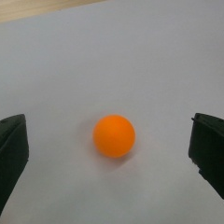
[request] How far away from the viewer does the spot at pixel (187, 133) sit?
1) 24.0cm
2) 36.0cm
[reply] 1) 24.0cm
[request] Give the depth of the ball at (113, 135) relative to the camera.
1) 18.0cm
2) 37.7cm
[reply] 1) 18.0cm
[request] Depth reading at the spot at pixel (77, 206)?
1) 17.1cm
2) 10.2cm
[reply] 1) 17.1cm
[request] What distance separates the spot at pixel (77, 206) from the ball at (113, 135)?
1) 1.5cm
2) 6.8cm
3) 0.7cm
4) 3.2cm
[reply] 2) 6.8cm
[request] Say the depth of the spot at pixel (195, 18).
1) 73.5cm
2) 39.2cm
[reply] 2) 39.2cm
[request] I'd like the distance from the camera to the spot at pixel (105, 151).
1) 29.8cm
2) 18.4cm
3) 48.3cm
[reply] 2) 18.4cm
